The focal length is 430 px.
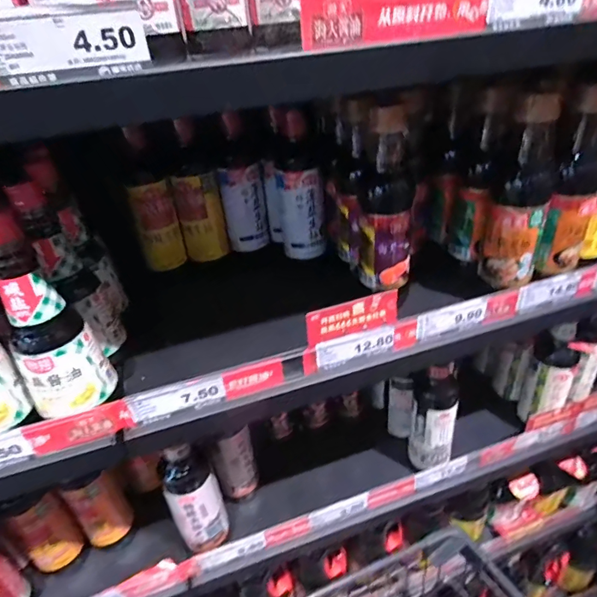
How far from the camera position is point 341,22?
0.969ft

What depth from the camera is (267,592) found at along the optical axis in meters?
0.729

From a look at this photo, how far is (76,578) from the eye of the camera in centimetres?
58.9

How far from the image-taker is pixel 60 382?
14.93 inches

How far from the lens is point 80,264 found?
442 mm

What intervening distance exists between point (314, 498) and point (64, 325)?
18.99 inches

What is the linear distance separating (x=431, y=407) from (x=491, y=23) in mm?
447

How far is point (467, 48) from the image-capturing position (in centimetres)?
31.9

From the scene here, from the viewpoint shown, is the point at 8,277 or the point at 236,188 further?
the point at 236,188

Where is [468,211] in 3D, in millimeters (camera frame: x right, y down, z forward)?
(208, -107, 523)

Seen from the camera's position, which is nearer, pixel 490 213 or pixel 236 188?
pixel 490 213

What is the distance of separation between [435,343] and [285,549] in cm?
36.8

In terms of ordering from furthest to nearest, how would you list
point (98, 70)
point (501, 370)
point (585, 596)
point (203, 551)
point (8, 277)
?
point (585, 596) → point (501, 370) → point (203, 551) → point (8, 277) → point (98, 70)

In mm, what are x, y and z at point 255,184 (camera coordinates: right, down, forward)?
(-61, -164, 612)

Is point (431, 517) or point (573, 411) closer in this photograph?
point (573, 411)

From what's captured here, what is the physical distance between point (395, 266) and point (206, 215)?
276mm

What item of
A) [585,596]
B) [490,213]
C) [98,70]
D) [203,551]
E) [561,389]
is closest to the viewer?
[98,70]

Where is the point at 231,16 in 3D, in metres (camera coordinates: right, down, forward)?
(-0.044, -0.185, 0.280)

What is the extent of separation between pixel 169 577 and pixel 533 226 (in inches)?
24.58

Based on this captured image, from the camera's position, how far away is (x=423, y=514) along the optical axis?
2.604 feet

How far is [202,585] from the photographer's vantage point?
576mm

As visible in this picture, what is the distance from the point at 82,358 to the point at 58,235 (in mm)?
129

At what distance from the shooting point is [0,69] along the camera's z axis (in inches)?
9.86
